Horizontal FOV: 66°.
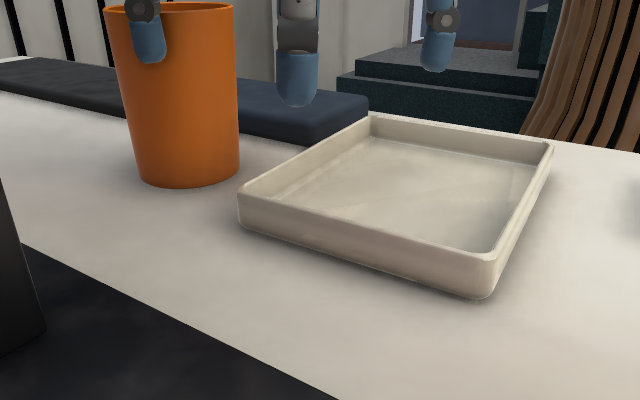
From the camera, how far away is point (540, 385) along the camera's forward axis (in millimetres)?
221

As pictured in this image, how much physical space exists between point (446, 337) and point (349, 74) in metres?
2.351

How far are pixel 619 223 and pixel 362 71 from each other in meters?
2.169

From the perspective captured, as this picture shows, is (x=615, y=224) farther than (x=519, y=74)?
No

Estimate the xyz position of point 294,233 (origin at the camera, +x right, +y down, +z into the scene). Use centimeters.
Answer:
(-1.7, 2.2, 32.5)

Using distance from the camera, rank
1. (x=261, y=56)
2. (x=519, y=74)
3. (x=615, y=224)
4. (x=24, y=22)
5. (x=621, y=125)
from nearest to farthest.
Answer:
(x=615, y=224) → (x=621, y=125) → (x=24, y=22) → (x=519, y=74) → (x=261, y=56)

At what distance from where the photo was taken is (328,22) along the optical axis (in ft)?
9.013

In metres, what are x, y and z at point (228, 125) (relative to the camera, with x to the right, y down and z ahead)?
(-0.077, -0.063, 0.414)

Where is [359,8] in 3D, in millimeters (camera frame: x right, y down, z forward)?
(224, -1085, 2789)

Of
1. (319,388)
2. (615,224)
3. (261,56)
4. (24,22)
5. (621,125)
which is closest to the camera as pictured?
(319,388)

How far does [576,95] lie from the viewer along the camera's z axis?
103.7 cm

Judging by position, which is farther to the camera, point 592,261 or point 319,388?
point 592,261

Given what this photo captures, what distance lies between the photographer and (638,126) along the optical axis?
0.910 m

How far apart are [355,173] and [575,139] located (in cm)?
78.4

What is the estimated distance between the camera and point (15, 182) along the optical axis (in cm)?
43.0

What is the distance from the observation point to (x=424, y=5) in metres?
6.458

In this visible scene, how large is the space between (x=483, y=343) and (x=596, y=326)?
6.4cm

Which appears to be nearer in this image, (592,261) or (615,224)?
(592,261)

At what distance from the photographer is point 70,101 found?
64.6 cm

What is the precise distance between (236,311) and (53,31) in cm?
208.1

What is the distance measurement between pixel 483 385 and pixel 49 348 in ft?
0.653

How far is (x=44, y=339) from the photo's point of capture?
232mm

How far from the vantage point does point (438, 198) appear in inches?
15.15
